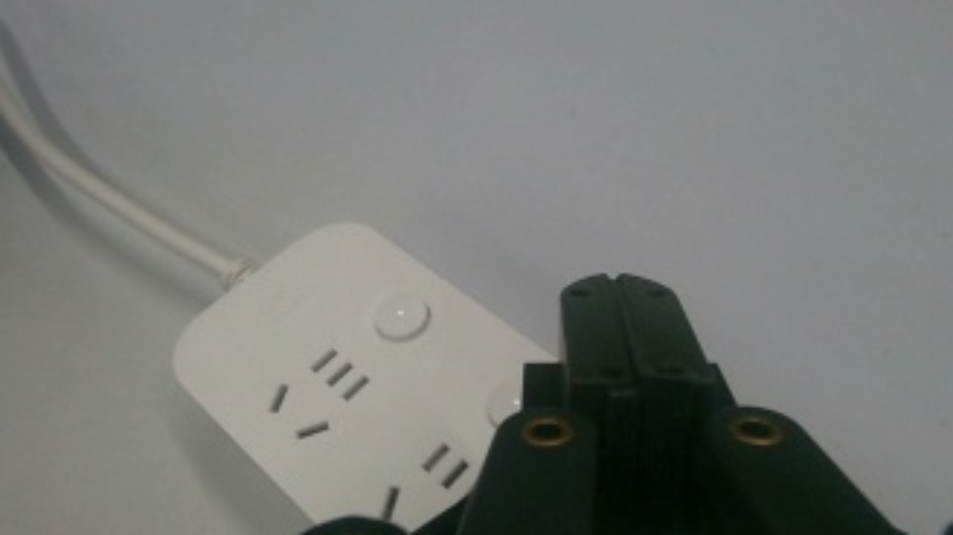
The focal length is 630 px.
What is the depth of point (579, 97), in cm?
27.5
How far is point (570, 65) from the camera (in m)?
0.289
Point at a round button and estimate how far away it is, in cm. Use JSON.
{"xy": [402, 318], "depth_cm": 17.1}
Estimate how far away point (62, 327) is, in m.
0.210
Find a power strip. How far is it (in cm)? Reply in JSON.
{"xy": [323, 376], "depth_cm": 16.3}
